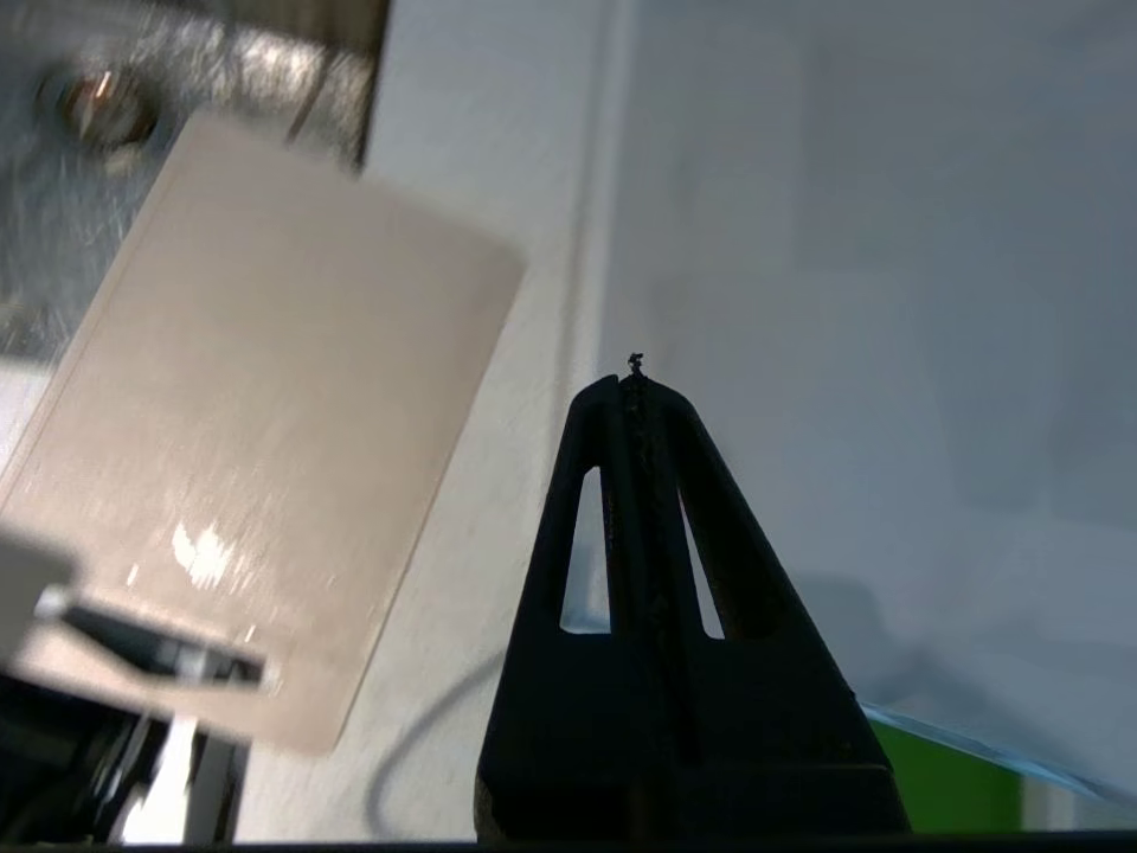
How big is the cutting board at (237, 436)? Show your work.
Actual size ≈ 37.9 cm
Edge pixels: (125, 705), (347, 177)
Apparent size = sqrt((347 - 125)^2 + (705 - 177)^2) = 573 px
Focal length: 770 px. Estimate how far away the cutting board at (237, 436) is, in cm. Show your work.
Depth = focal length * actual size / apparent size = 770 * 37.9 / 573 = 50.9 cm
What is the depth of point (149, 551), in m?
0.484
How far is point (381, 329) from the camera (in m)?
0.540
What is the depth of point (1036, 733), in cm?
57.9
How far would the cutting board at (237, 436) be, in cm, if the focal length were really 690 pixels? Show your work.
Depth = focal length * actual size / apparent size = 690 * 37.9 / 573 = 45.6 cm
